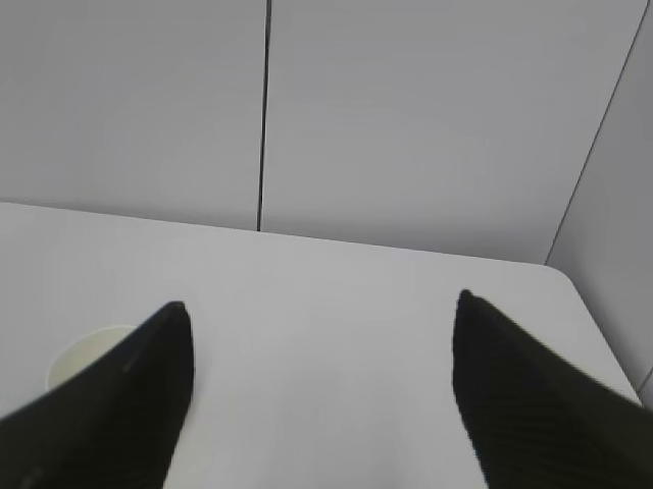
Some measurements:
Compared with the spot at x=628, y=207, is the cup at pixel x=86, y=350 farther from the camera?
No
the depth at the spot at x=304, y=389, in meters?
Somewhere near 0.420 meters.
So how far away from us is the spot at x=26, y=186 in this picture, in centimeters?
62.5 centimeters.
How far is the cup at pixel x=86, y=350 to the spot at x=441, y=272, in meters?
I get 0.383 meters.
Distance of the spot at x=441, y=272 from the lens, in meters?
The depth is 0.576 meters.
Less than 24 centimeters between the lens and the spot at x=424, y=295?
No
